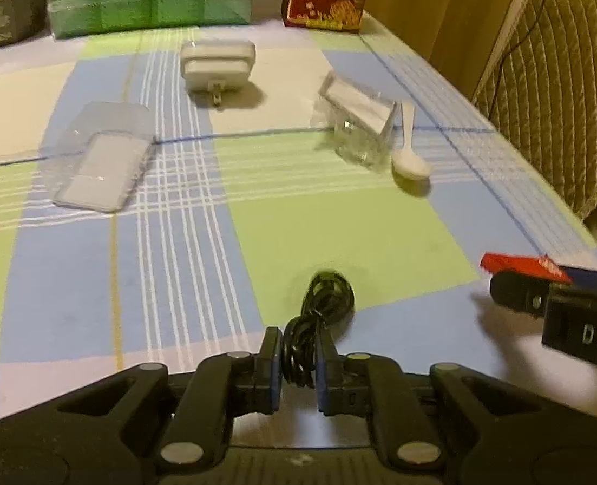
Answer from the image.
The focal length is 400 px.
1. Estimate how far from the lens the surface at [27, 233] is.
Roughly 0.216 m
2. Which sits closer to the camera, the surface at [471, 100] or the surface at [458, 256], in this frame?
The surface at [458, 256]
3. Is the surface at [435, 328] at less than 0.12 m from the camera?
No
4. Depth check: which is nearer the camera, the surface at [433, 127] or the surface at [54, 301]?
The surface at [54, 301]
